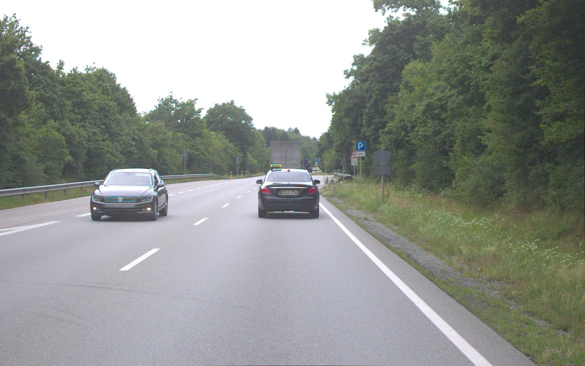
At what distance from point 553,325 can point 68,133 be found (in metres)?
56.0

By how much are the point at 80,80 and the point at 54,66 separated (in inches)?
228

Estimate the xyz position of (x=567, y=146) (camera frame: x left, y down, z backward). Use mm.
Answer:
(-7838, -913, -29536)

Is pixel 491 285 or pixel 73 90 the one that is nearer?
pixel 491 285

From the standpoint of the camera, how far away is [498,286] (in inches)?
540

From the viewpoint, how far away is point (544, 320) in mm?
10633

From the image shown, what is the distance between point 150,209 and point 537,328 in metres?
21.1

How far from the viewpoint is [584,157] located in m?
28.7

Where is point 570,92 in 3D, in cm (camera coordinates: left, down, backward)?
(-729, -223, -2714)

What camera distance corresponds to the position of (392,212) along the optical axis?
3358cm

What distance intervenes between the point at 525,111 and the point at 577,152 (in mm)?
3494

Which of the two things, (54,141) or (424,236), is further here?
(54,141)

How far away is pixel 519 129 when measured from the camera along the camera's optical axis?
32.0 m

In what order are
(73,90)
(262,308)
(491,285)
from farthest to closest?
(73,90)
(491,285)
(262,308)

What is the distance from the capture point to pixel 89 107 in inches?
3066

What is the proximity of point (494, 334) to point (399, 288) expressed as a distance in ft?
12.3

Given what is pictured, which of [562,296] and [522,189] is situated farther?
[522,189]

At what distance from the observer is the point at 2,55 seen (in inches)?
2074

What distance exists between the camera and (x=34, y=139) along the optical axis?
6229cm

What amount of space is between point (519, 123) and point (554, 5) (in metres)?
13.4

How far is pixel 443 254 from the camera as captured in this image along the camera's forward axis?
61.6 ft

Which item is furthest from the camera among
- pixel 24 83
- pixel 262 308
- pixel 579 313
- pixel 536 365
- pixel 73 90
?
pixel 73 90

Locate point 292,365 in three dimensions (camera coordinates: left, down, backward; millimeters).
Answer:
(-16, 1422, -8018)
